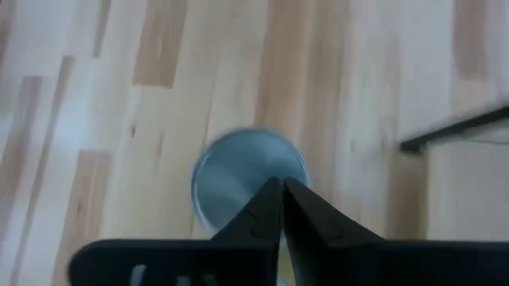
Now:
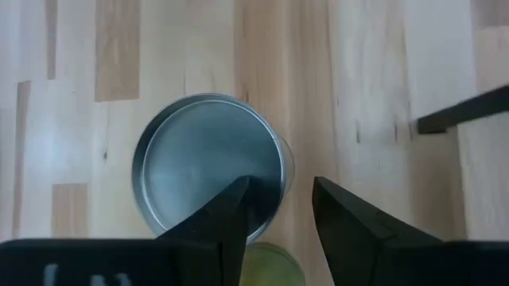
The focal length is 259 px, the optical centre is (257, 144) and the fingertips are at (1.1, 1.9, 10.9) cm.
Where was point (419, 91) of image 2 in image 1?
[405, 119]
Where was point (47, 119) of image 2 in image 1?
[85, 91]
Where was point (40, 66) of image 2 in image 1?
[87, 46]
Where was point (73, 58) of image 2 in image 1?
[118, 44]
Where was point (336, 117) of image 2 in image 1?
[337, 134]
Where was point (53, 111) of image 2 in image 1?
[92, 85]
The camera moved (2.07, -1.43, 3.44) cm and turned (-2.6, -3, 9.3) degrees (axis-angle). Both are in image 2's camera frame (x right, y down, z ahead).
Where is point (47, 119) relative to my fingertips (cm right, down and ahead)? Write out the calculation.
Same point in image 1: (85, 91)
Lens distortion: small
Without the rotation = (85, 91) rotated by (2.6, 3, -9.3) degrees = (96, 107)
Disparity in x = 96 - 47 = 49 px
Pixels from centre = 96 - 257 = -161 px
Depth = (focal length * move right - pixels from centre * move ahead) / disparity = (259 * 2.07 - (-161) * 3.44) / 49 = (536.13 - (-553.84)) / 49 = 1089.97 / 49 = 22.2 cm
Right of the camera ~ -18.3 cm
Down from the camera ~ -2.1 cm
From the fingertips = (right, down, depth) - fingertips = (-18.3, -2.1, 22.2) - (1.1, 1.9, 10.9) = (-19.4, -4.0, 11.3) cm
Between the fingers? no
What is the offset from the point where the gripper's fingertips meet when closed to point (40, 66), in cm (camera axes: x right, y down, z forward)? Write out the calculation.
Same point in image 1: (87, 46)
Lens distortion: small
Without the rotation = (87, 46) rotated by (2.6, 3, -9.3) degrees = (89, 63)
Disparity in x = 89 - 40 = 49 px
Pixels from centre = 89 - 257 = -168 px
Depth = (focal length * move right - pixels from centre * move ahead) / disparity = (259 * 2.07 - (-168) * 3.44) / 49 = (536.13 - (-577.92)) / 49 = 1114.05 / 49 = 22.7 cm
Right of the camera ~ -19.3 cm
Down from the camera ~ -6.9 cm
From the fingertips = (right, down, depth) - fingertips = (-19.3, -6.9, 22.7) - (1.1, 1.9, 10.9) = (-20.4, -8.8, 11.8) cm
Between the fingers? no
